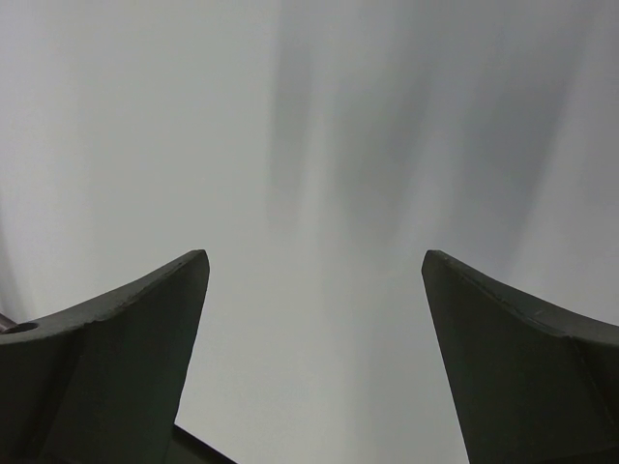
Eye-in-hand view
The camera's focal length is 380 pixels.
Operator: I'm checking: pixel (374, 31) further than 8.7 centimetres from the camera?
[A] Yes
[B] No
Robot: [A] Yes
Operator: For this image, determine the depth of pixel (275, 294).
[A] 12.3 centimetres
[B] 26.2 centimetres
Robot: [B] 26.2 centimetres
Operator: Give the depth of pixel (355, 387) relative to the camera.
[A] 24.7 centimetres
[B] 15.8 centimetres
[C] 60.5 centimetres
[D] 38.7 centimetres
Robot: [A] 24.7 centimetres
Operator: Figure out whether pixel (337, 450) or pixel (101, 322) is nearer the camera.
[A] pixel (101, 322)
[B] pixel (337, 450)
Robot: [A] pixel (101, 322)
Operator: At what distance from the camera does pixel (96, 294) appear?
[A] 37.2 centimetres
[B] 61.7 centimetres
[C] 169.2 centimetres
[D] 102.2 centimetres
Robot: [A] 37.2 centimetres
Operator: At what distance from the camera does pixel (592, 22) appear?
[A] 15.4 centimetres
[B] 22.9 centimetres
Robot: [A] 15.4 centimetres
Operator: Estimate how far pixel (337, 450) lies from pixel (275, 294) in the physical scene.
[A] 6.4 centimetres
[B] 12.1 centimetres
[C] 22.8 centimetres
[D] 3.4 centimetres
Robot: [B] 12.1 centimetres
